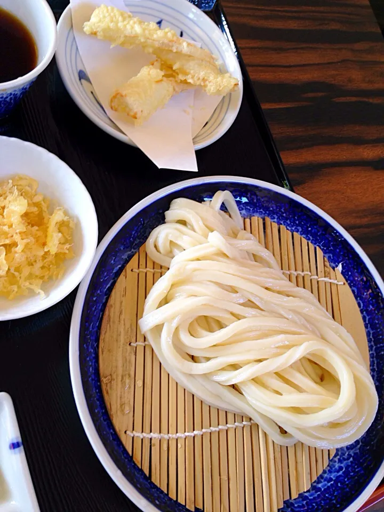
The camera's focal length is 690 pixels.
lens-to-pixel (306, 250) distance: 545 mm.
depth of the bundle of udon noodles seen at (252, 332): 474 mm.
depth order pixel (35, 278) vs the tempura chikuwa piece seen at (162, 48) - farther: The tempura chikuwa piece seen at (162, 48).
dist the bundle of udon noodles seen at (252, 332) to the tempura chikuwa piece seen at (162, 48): 231 mm.
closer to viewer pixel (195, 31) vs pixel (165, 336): Pixel (165, 336).
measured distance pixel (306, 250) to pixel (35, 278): 218 mm.
